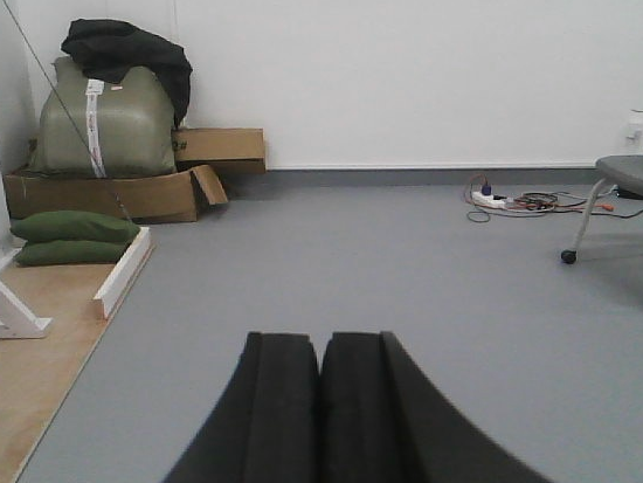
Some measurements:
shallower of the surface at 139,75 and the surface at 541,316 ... the surface at 541,316
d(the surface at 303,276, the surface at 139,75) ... 1.3 metres
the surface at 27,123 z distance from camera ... 3.0 metres
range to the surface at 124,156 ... 2.6 metres
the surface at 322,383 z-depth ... 0.1 metres
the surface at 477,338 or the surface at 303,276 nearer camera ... the surface at 477,338
